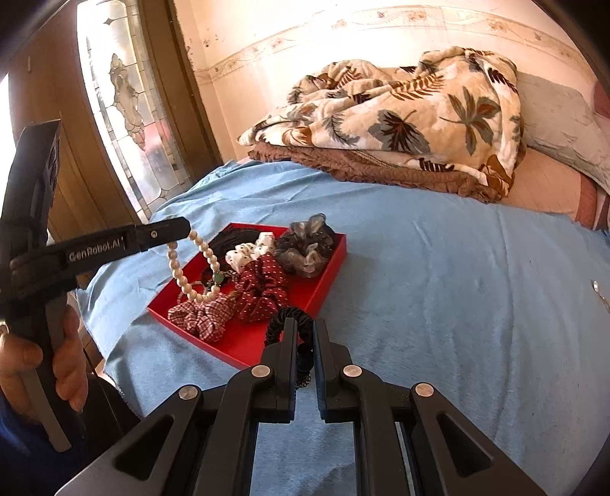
the blue sheet at (457, 305) distance to camera: 9.9 inches
more distant of the folded leaf blanket at (400, 115) / the surface at (464, 279): the folded leaf blanket at (400, 115)
the surface at (214, 153) or the surface at (296, 177) in front: the surface at (296, 177)
